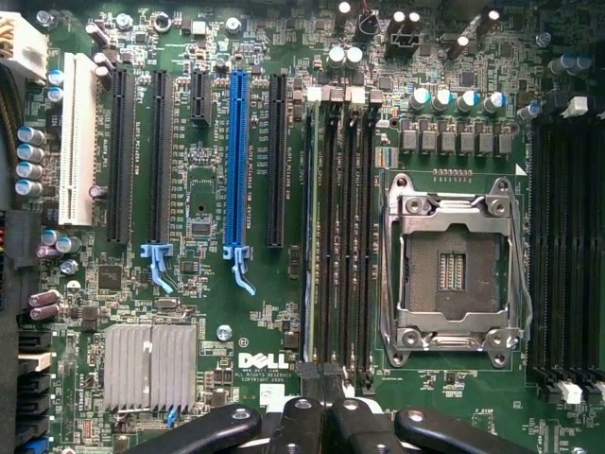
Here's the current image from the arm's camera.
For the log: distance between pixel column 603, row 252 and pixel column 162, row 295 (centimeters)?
Approx. 24.3 cm
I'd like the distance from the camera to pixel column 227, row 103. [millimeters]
Approx. 201 mm
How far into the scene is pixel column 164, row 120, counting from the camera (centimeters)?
Approx. 19.1 cm
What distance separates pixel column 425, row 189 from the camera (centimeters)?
Approx. 20.2 cm
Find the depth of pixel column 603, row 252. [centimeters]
Approx. 20.4 cm
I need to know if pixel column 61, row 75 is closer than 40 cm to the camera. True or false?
True
